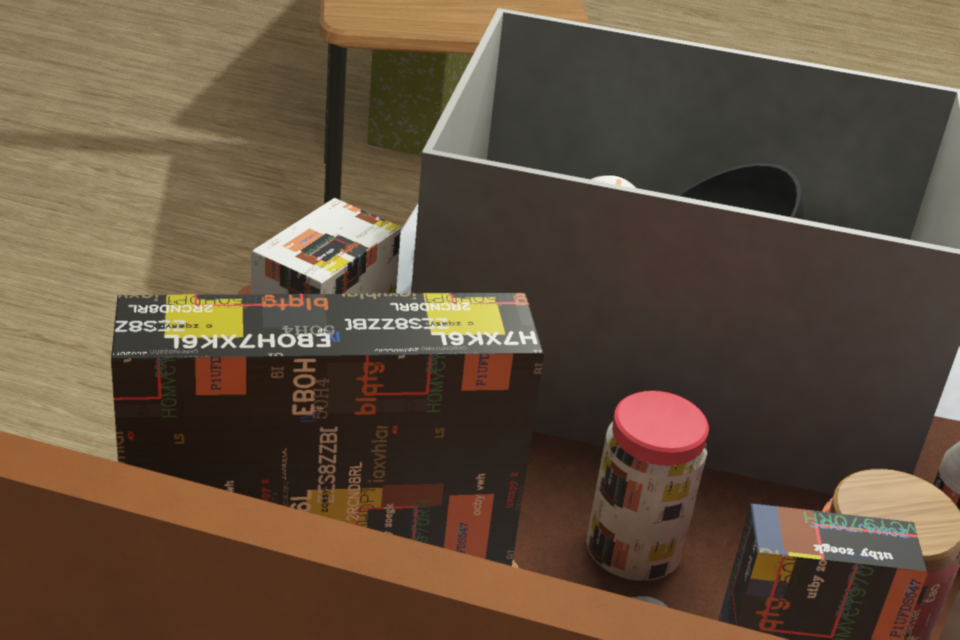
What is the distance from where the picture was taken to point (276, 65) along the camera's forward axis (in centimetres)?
311.3

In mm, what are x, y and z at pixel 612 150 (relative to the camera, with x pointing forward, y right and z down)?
(1217, 114, -145)

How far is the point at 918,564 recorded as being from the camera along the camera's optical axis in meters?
0.759

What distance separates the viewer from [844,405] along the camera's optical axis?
100.5 cm

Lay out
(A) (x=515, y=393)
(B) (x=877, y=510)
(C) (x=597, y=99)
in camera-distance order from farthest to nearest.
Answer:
(C) (x=597, y=99), (B) (x=877, y=510), (A) (x=515, y=393)

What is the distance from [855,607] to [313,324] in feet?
1.106

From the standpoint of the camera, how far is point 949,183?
3.545 ft

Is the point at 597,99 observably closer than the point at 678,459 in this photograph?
No

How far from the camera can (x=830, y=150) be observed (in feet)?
3.854

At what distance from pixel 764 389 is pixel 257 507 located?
615 millimetres

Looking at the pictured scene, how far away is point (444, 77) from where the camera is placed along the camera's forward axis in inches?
107.89

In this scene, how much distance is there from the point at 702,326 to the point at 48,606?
594mm

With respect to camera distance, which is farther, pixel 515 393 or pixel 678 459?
pixel 678 459

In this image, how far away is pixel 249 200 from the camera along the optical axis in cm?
264.7

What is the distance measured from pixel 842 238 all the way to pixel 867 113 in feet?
0.844

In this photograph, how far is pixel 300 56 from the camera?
3.161m

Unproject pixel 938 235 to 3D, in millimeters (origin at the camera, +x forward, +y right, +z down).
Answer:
(1082, 350, -64)

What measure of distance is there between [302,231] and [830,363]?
38.0 cm

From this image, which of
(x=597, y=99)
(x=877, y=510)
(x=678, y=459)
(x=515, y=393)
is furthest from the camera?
(x=597, y=99)

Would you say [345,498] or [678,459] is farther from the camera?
[678,459]

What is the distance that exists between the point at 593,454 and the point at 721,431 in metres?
0.097

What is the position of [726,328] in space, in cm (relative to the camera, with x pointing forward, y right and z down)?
(99.0, 17.2, 0.6)

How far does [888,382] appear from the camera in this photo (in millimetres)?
987
